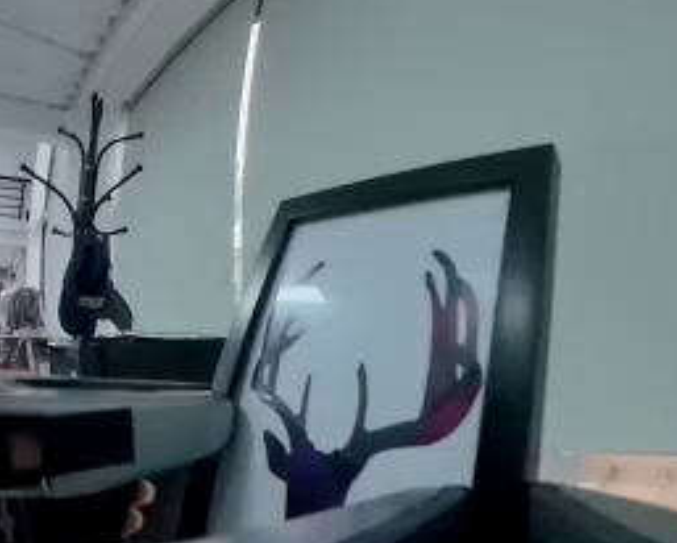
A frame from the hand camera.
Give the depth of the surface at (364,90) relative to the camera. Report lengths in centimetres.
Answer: 103.3 centimetres.
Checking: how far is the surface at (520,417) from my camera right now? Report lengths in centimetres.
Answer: 10.2 centimetres.
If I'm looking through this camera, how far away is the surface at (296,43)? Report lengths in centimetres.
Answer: 130.2 centimetres.
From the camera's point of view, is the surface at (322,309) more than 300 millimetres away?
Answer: Nope.
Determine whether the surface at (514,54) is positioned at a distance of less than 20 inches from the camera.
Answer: Nope.
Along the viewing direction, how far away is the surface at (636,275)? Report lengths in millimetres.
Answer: 529 millimetres.
